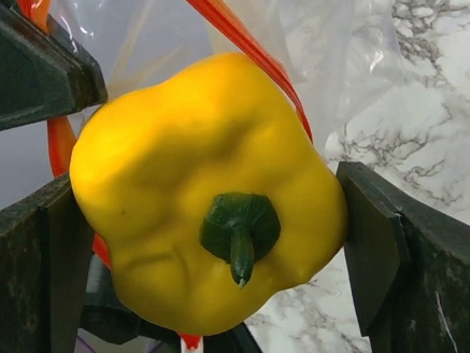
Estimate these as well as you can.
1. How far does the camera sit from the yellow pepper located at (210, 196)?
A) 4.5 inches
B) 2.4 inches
A
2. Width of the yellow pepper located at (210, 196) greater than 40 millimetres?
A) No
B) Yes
B
